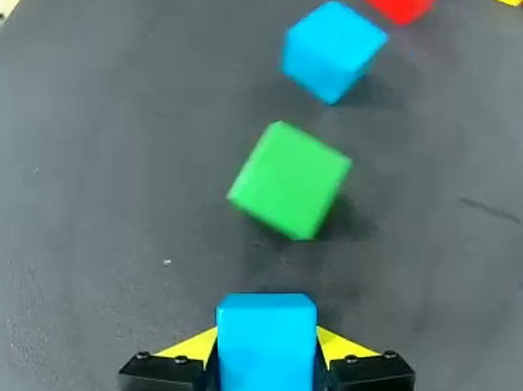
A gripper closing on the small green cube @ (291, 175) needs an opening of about 0.030 m.
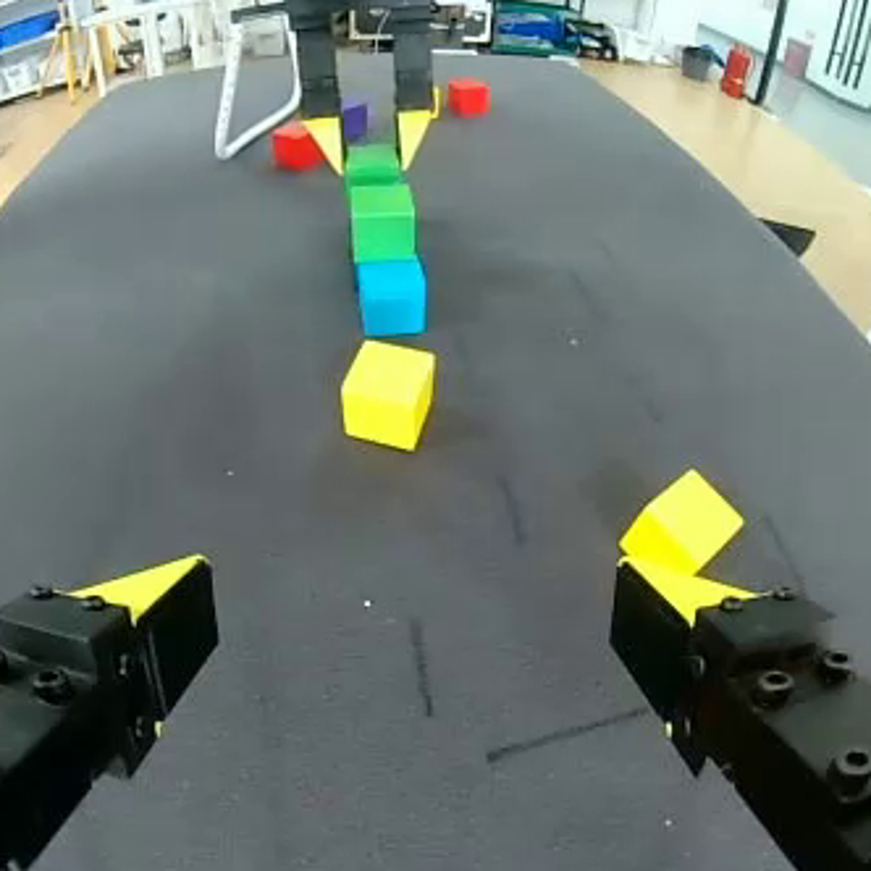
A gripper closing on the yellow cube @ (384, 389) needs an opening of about 0.034 m.
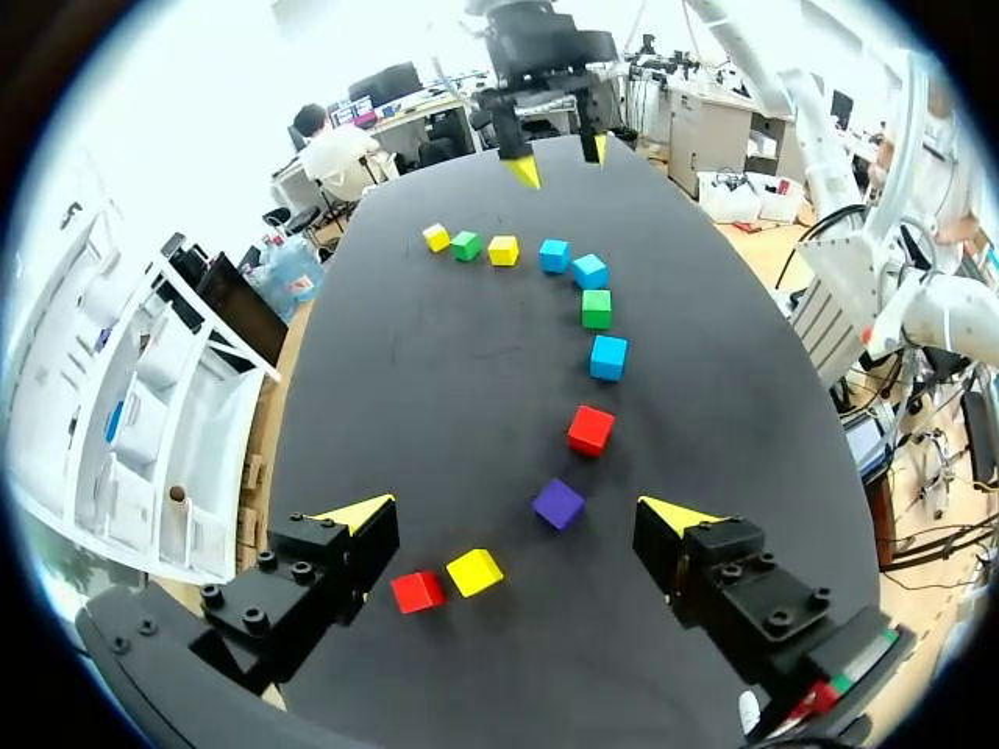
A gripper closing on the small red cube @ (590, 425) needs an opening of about 0.032 m.
